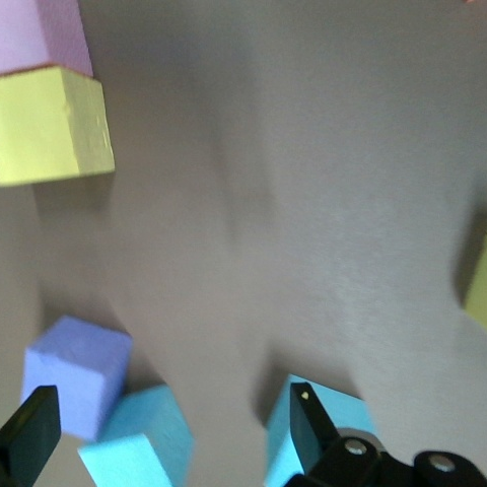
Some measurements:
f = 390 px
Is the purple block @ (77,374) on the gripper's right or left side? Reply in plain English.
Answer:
Confirmed: left.
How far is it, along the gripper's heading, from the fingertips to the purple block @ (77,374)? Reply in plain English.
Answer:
It's 0.105 meters.
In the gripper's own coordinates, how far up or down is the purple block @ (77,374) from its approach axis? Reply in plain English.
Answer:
Move the gripper 0.043 meters down.
